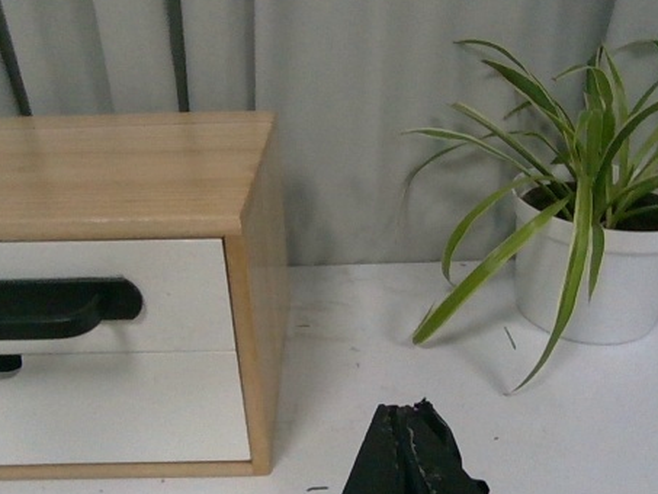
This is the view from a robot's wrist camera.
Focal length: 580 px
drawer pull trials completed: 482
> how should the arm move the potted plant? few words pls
Grip the pot gently, avoid the leaves.
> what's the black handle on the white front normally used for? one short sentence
It's normally used to pull the drawer open or push it shut.
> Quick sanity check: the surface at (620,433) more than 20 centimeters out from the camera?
yes
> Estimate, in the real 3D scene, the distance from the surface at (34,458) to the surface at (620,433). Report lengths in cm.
Somewhere around 45.1 centimeters.
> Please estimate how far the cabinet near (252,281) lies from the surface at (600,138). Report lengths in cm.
34.4 centimeters or so.
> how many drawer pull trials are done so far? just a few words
482 trials
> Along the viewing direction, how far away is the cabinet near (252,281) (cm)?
It's 35.5 centimeters away.
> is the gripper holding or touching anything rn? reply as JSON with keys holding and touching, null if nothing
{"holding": null, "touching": null}
